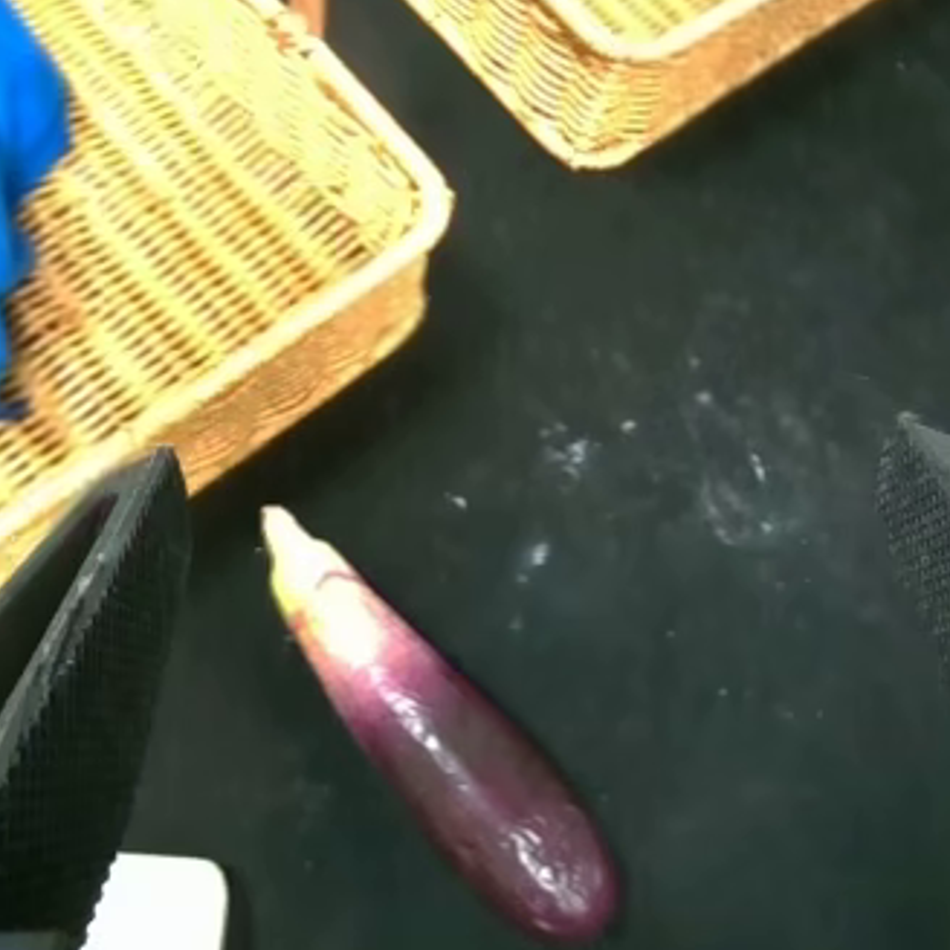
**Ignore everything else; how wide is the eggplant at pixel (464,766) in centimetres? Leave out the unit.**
3.9

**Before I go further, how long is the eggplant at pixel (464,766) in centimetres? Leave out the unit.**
16.3

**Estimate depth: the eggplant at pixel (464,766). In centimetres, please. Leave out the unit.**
28.6

